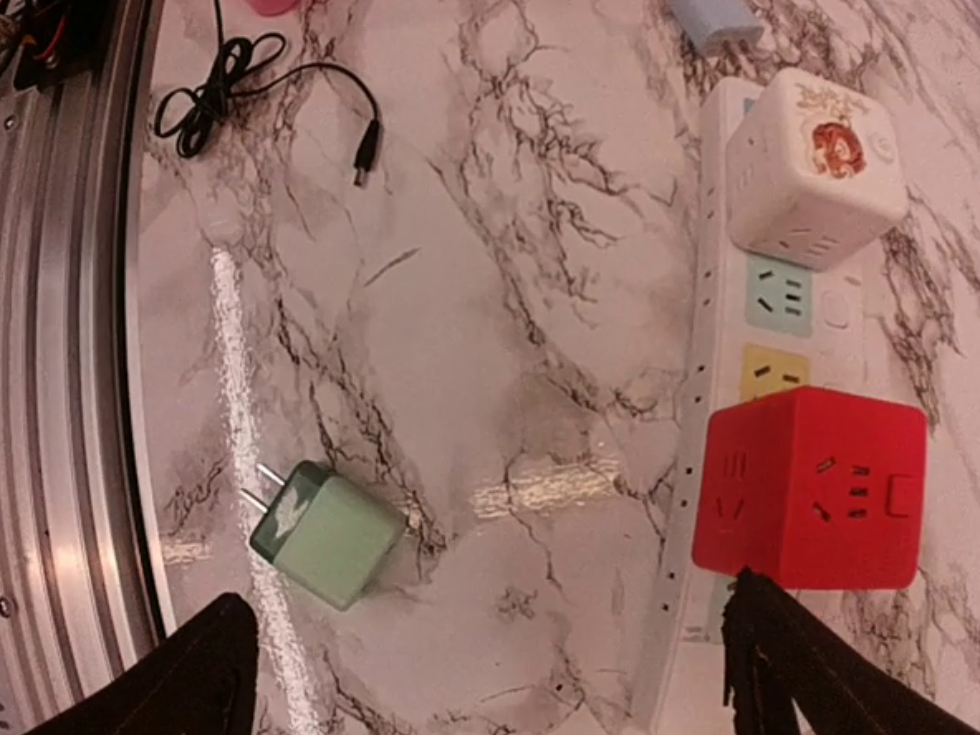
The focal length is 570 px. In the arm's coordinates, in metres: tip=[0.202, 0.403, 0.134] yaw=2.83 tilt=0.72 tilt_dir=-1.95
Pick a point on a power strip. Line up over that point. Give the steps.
Power strip: at (777, 326)
Spot straight below the gripper: (462, 556)
Gap right in the image ≈ 0.129 m
Gap up in the image ≈ 0.087 m
Image right, in the arm's axes = (cos(yaw), sin(yaw)) = (cos(2.83), sin(2.83)) = (-0.952, 0.307)
Image up, in the arm's axes = (-sin(yaw), cos(yaw)) = (-0.307, -0.952)
Move = gap right × image right + gap up × image up = 0.129 × (-0.952, 0.307) + 0.087 × (-0.307, -0.952) = (-0.150, -0.043) m
Target = tip + move = (0.202, 0.403) + (-0.150, -0.043) = (0.052, 0.360) m
Distance to move = √((-0.150)² + (-0.043)²) = 0.156 m
Lined up before moving (within 0.02 m)? 0.156 ≥ 0.02, so no
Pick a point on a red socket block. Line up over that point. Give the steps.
Red socket block: at (813, 477)
Spot straight below the gripper: (462, 556)
Gap right in the image ≈ 0.096 m
Gap up in the image ≈ 0.025 m
Image right, in the arm's axes = (cos(yaw), sin(yaw)) = (cos(2.83), sin(2.83)) = (-0.952, 0.307)
Image up, in the arm's axes = (-sin(yaw), cos(yaw)) = (-0.307, -0.952)
Move = gap right × image right + gap up × image up = 0.096 × (-0.952, 0.307) + 0.025 × (-0.307, -0.952) = (-0.099, 0.006) m
Target = tip + move = (0.202, 0.403) + (-0.099, 0.006) = (0.103, 0.409) m
Distance to move = √((-0.099)² + 0.006²) = 0.099 m
Lined up before moving (within 0.02 m)? 0.099 ≥ 0.02, so no
